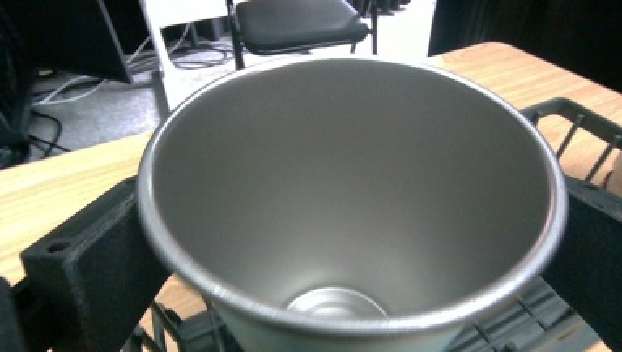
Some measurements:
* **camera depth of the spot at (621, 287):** 2.5 in
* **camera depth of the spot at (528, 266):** 1.8 in
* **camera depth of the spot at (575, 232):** 2.8 in
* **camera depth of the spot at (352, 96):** 4.3 in
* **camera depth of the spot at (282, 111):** 4.3 in
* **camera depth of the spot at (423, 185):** 4.4 in
